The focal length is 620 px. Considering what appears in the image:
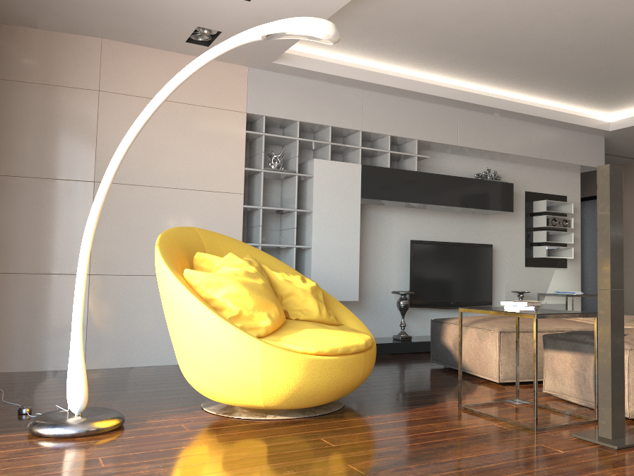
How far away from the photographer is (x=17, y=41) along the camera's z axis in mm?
4756

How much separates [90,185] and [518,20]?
3.46 metres

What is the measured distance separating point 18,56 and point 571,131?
567 centimetres

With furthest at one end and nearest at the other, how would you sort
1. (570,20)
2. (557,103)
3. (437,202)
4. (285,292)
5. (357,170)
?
(557,103), (437,202), (357,170), (570,20), (285,292)

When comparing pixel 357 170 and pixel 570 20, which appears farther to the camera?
pixel 357 170

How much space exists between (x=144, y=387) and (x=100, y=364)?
0.93m

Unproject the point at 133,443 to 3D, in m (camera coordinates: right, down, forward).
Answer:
(-0.77, 0.87, 2.75)

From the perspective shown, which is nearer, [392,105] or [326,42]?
[326,42]

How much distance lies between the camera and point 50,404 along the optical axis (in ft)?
11.6

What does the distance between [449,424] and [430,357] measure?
2568 mm

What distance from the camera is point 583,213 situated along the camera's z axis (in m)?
9.91

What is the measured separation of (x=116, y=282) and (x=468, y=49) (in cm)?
344

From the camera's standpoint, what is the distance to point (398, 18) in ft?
15.3

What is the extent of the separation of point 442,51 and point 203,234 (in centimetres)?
279

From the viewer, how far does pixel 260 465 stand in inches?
95.0

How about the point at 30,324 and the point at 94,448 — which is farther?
the point at 30,324

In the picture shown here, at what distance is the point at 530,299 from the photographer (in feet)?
23.6

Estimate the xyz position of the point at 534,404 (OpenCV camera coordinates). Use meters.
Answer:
(1.04, 0.80, 2.91)

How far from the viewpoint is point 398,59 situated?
558 cm

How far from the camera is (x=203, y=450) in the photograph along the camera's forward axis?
2631 mm

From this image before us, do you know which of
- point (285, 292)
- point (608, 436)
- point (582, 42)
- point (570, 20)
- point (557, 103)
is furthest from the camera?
point (557, 103)

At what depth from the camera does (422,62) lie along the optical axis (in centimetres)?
561

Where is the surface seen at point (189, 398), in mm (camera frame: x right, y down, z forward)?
(-737, 931, 3708)
